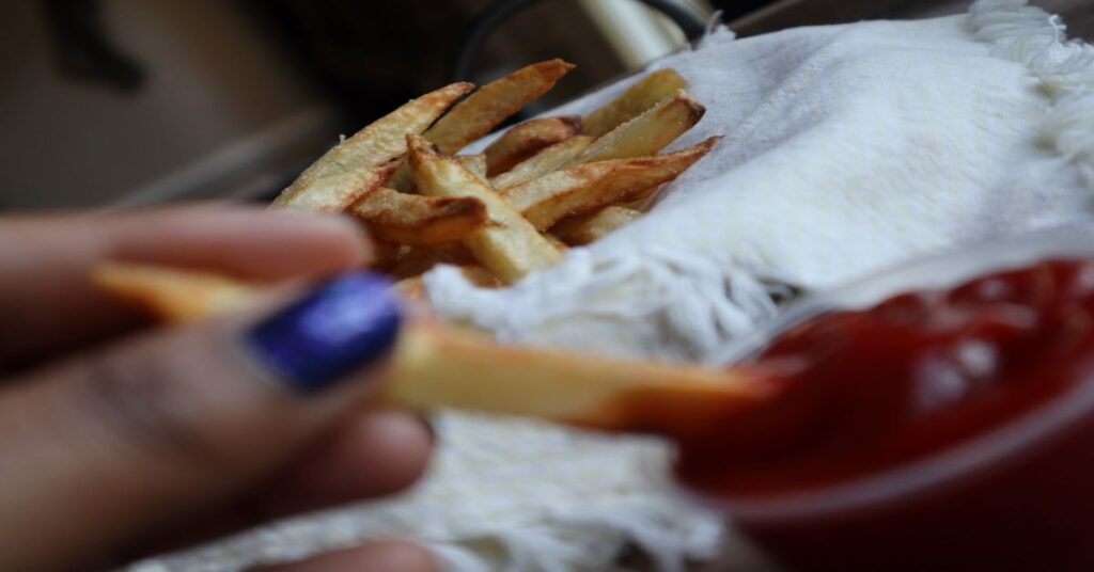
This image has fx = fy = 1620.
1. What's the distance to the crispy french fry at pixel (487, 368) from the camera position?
17.6 cm
